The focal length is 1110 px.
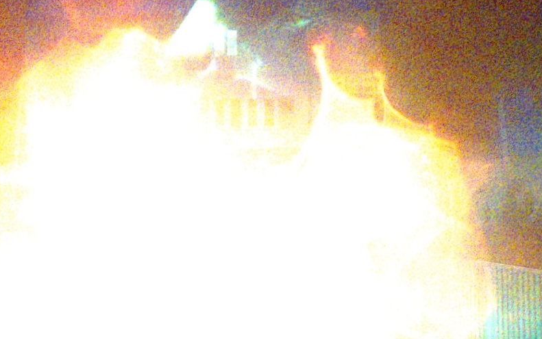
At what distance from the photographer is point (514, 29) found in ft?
46.0

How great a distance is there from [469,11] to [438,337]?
397cm

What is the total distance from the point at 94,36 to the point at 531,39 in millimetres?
38654

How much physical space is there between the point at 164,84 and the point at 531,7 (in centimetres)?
3735

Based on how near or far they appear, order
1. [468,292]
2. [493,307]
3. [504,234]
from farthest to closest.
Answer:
[504,234] > [468,292] > [493,307]

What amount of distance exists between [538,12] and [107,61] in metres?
38.3

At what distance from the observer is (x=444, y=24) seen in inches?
541

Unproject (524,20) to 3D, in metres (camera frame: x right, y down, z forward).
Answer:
(3.04, -1.71, 13.90)

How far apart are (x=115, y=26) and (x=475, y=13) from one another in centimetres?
3828

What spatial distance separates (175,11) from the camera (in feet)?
166

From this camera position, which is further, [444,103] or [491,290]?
[444,103]

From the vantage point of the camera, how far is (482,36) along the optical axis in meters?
13.9

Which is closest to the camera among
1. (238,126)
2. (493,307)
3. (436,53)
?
(493,307)

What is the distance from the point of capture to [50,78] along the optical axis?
50.9 m

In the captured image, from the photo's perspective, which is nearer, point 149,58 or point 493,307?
point 493,307

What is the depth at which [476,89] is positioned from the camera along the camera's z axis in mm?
14019

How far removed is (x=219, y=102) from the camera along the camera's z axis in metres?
50.4

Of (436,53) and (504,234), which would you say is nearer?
(436,53)

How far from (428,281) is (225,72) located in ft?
121

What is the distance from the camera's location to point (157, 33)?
5077 centimetres

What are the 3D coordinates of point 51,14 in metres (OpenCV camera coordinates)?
(-10.15, -6.86, 50.82)

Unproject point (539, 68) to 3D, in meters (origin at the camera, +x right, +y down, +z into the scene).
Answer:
(3.26, -1.18, 14.02)

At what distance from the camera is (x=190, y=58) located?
5059 cm
